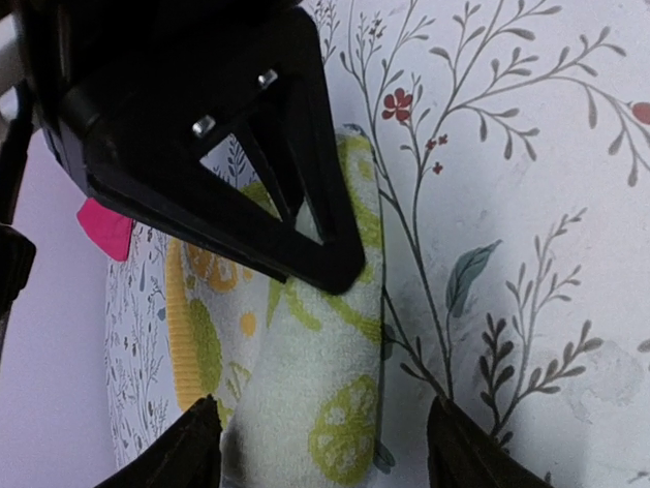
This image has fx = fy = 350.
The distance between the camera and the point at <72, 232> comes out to 18 inches.
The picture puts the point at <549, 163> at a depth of 3 inches.
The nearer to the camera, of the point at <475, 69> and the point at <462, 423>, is the point at <462, 423>.
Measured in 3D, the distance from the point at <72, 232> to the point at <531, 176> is 24 inches.
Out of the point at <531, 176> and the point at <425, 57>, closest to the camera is the point at <531, 176>.
